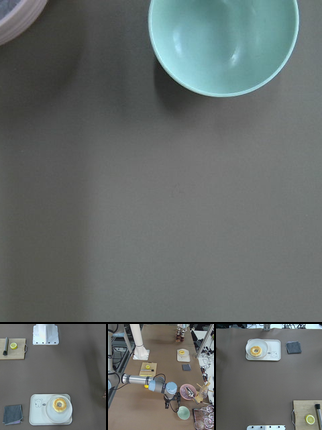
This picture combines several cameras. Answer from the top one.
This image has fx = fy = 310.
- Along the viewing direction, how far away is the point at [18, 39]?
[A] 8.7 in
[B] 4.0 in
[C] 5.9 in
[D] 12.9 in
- [D] 12.9 in
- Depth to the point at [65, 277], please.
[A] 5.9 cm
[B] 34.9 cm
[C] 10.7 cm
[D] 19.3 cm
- [B] 34.9 cm
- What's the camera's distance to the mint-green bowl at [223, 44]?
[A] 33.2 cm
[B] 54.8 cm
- [A] 33.2 cm
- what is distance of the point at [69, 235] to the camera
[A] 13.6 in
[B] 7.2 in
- [A] 13.6 in
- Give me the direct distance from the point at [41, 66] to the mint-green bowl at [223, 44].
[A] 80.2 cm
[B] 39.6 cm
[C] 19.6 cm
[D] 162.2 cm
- [C] 19.6 cm
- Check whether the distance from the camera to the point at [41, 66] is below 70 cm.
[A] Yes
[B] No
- [A] Yes
